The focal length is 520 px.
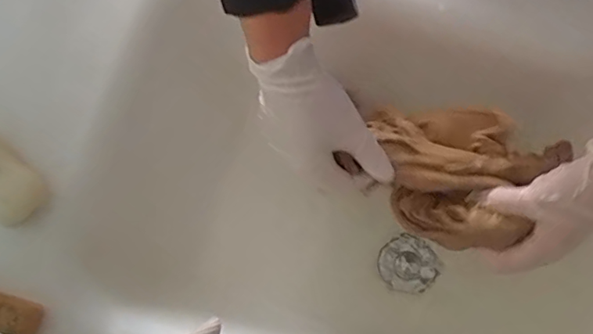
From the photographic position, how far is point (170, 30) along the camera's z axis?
18.65 inches

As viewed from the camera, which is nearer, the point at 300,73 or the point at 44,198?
the point at 300,73

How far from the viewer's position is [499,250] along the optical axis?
0.405 m

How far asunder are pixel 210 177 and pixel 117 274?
128 mm

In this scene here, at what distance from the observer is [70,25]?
46.7 cm

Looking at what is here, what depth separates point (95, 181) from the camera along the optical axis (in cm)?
45.7

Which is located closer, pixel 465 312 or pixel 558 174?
pixel 558 174

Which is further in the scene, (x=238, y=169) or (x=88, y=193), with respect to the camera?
(x=238, y=169)

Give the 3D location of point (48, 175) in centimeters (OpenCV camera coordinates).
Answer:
(-20.4, 0.7, 43.6)

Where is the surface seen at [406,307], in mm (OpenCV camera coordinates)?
(114, 144, 537)

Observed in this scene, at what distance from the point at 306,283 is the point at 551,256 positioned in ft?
0.830

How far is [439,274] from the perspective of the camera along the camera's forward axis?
540mm

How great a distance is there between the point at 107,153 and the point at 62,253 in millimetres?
90

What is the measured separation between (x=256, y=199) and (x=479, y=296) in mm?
249

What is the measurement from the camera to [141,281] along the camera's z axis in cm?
48.0

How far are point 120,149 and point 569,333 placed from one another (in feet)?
1.463

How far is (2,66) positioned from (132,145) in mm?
125

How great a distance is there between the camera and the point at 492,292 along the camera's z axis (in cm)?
51.5

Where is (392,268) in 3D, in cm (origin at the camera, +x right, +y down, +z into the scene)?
(10.2, 10.8, 55.3)

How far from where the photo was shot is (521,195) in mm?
377

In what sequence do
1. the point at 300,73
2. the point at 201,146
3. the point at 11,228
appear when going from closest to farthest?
the point at 300,73 < the point at 11,228 < the point at 201,146

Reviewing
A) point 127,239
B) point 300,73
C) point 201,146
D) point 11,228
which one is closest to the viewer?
point 300,73

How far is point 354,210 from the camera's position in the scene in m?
0.585
